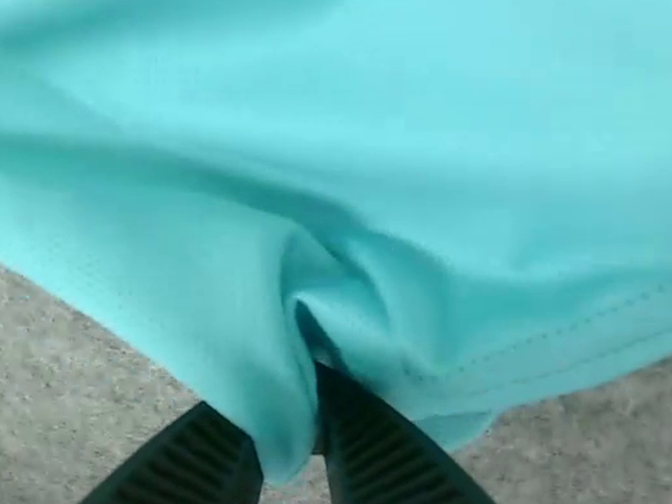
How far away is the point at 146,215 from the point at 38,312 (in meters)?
0.051

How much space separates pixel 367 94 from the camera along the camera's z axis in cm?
11.4

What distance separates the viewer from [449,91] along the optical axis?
0.364ft

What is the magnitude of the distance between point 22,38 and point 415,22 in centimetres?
8.0

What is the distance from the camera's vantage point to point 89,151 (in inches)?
5.05

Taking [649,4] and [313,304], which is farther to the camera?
[313,304]

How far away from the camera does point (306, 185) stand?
0.408ft

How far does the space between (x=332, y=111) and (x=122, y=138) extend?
4.7cm

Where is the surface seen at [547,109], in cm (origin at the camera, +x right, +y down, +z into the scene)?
(3.9, -2.6, 10.8)

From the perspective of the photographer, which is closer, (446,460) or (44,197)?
(446,460)

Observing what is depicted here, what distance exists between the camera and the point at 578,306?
0.121m

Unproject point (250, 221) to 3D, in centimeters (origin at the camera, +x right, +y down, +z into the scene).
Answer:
(-1.9, -0.7, 12.7)

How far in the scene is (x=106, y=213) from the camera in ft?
0.417

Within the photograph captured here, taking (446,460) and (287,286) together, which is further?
(287,286)

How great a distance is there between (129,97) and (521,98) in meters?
0.079

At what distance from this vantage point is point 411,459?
0.312 feet

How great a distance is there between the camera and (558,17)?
103mm
